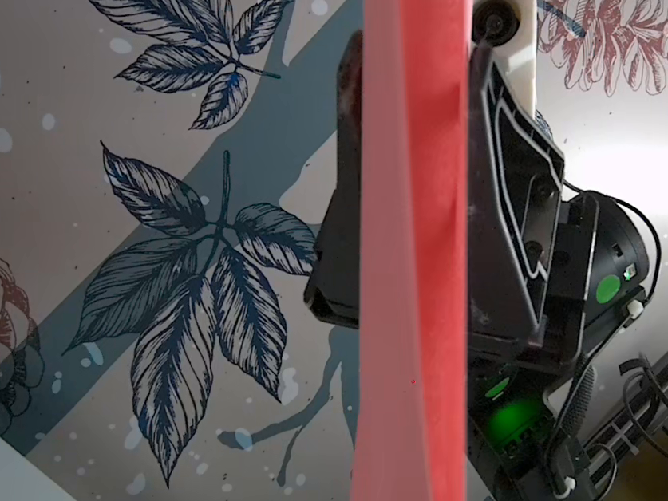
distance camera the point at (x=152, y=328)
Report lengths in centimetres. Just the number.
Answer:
66.3
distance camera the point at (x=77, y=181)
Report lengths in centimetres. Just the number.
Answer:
63.7
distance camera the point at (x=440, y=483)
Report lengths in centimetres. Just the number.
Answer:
7.7
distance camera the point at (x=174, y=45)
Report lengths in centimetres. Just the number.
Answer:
61.6
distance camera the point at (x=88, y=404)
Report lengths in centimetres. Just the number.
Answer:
67.6
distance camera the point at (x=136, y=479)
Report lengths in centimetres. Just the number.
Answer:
69.0
